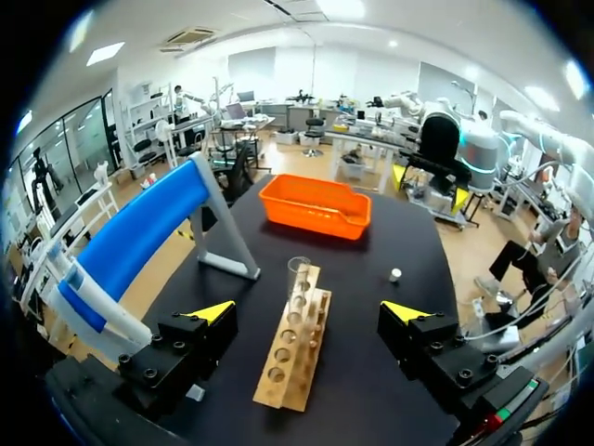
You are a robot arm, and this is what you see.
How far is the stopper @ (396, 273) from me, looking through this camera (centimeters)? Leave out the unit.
40.9
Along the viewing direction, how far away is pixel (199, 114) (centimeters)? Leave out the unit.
267.6
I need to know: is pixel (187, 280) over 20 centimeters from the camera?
Yes.
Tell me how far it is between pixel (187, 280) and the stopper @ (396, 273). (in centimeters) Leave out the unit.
48.5
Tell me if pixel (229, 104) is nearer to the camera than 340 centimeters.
Yes.
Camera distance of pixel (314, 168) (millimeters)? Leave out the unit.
2723
